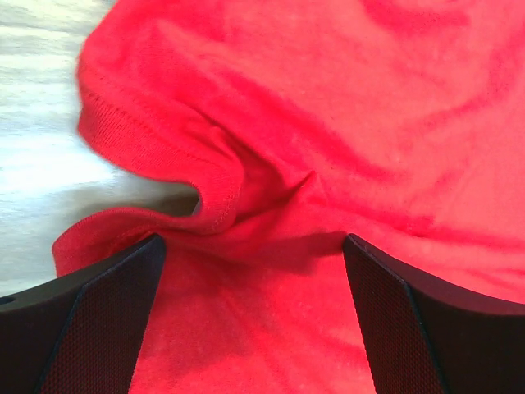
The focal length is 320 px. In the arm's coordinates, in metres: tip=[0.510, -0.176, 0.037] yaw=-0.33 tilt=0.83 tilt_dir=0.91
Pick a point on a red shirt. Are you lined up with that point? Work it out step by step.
Red shirt: pixel (320, 121)
Going straight down, the gripper lands at: (247, 239)
Offset right in the picture ≈ 0.040 m
Offset up in the picture ≈ 0.057 m
Picture right, in the arm's axes = (cos(yaw), sin(yaw)) = (cos(-0.33), sin(-0.33)) = (0.946, -0.324)
Picture up, in the arm's axes = (-sin(yaw), cos(yaw)) = (0.324, 0.946)
Move = offset right · picture right + offset up · picture up = 0.040 · (0.946, -0.324) + 0.057 · (0.324, 0.946) = (0.056, 0.041) m
Goal = tip + move = (0.510, -0.176) + (0.056, 0.041) = (0.566, -0.135) m
Distance to move = √(0.056² + 0.041²) = 0.069 m
Lined up (within 0.02 m)? 0.069 ≥ 0.02, so no
